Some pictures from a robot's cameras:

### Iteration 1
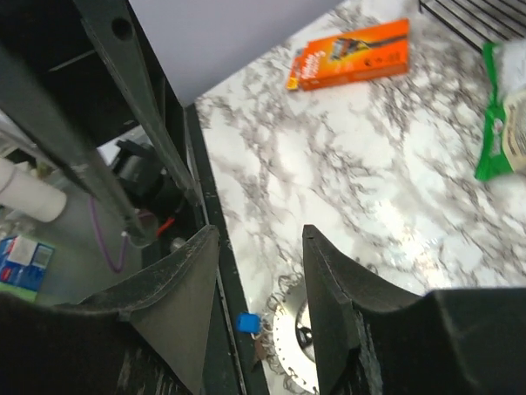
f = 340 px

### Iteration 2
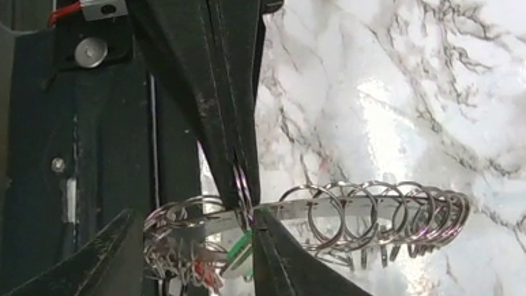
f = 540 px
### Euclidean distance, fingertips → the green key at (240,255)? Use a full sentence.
The straight-line distance between the gripper tips and the green key at (240,255) is 0.044 m.

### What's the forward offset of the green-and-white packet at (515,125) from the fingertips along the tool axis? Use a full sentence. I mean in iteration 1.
The along-axis distance from the fingertips to the green-and-white packet at (515,125) works out to 0.190 m.

